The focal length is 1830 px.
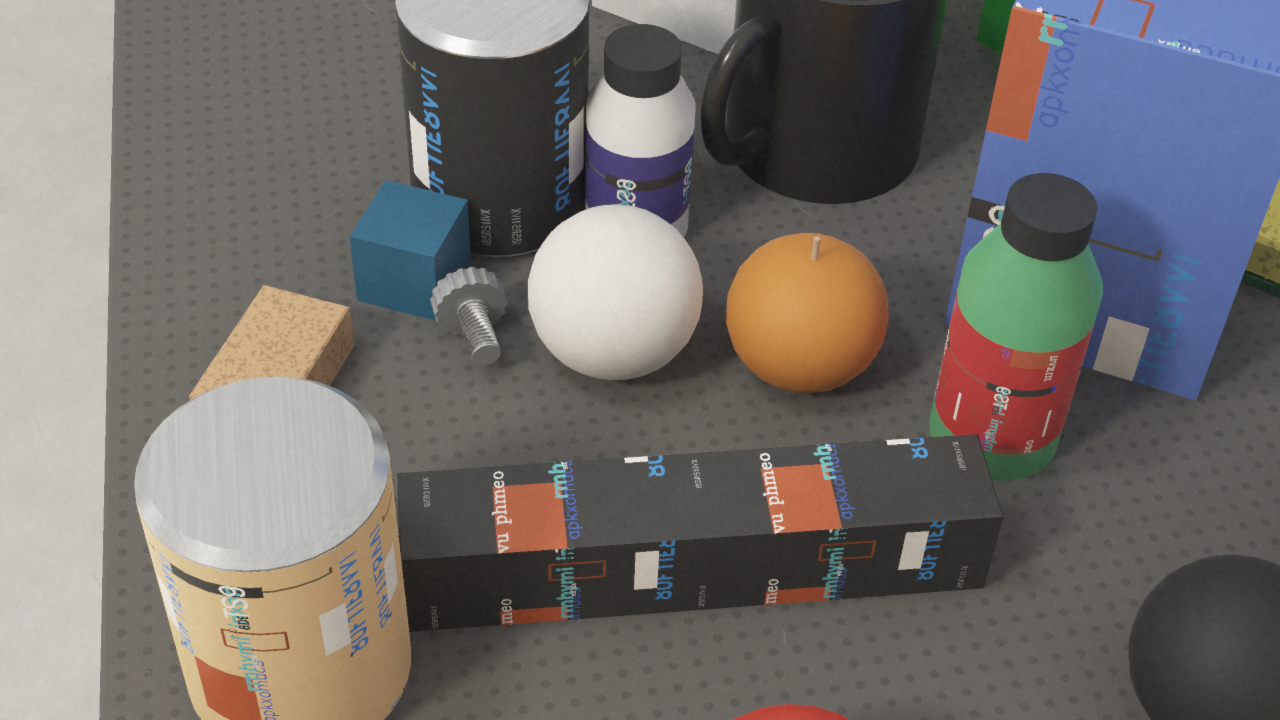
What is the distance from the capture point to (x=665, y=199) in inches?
29.04

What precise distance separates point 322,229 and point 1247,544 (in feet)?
1.269

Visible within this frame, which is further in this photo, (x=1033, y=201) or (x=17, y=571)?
(x=17, y=571)

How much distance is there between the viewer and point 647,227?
0.675m

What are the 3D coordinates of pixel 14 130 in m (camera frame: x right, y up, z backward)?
(-0.682, 0.250, -1.993)

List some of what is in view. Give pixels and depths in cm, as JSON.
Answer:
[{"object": "bottle", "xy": [1021, 327], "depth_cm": 62.3}]

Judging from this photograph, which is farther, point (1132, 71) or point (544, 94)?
point (544, 94)

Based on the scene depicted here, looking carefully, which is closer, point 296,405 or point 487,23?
point 296,405

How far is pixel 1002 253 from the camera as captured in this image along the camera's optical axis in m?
0.621

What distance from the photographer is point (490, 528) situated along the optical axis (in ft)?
1.986

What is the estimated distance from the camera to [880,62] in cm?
73.1

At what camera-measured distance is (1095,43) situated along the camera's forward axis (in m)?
0.619

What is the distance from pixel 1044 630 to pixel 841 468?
91 millimetres

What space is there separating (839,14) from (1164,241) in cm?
15.3

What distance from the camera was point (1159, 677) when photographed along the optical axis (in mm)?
573

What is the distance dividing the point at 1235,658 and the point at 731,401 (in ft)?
0.723

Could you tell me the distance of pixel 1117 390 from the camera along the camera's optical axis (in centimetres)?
71.4

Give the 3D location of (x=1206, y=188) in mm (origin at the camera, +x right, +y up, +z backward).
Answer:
(199, 60, -641)
